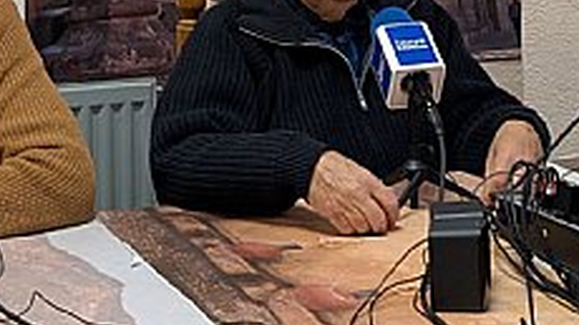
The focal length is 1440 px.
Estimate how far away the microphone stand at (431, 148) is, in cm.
216.4
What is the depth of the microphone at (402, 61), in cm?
202.3
